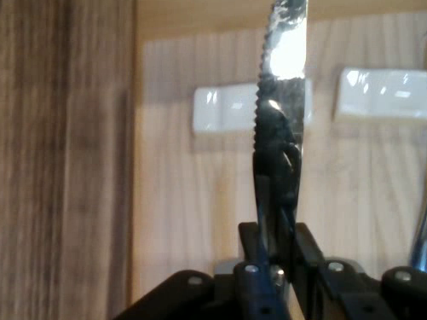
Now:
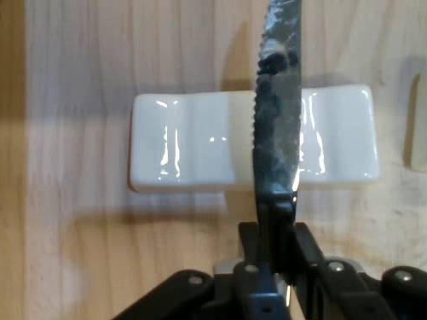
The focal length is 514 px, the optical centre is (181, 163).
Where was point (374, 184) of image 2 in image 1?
[317, 130]
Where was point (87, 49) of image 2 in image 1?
[172, 68]
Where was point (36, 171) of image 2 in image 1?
[147, 130]
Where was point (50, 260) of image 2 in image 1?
[154, 173]
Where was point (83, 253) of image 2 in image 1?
[170, 169]
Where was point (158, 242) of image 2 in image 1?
[207, 163]
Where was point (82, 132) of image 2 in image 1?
[169, 110]
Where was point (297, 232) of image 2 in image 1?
on the gripper
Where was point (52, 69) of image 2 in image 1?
[155, 79]
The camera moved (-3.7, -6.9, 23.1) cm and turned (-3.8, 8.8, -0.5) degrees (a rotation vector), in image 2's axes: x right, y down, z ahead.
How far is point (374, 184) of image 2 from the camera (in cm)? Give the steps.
Match in image 1: (317, 130)
Lens distortion: small
With the camera's turn undone = (317, 130) rotated by (3.8, -8.8, 0.5) degrees = (236, 98)
Shift in x = 236 - 374 = -138 px
Pixels from centre = 236 - 181 = 55 px
Depth = (focal length * move right - pixels from centre * move ahead) / shift = (514 * (-3.7) - 55 * 23.1) / (-138) = (-1901.8 - 1270.5) / (-138) = -3172.3 / (-138) = 23.0 cm
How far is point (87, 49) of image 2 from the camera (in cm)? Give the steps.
Match in image 1: (172, 68)
Lens distortion: small
With the camera's turn undone = (172, 68) rotated by (3.8, -8.8, 0.5) degrees = (92, 30)
Shift in y = 30 - 49 = -19 px
Pixels from centre = 30 - 163 = -133 px
Depth = (focal length * move down - pixels from centre * move ahead) / shift = (514 * (-6.9) - (-133) * 23.1) / (-19) = (-3546.6 - (-3072.3)) / (-19) = -474.3 / (-19) = 25.0 cm
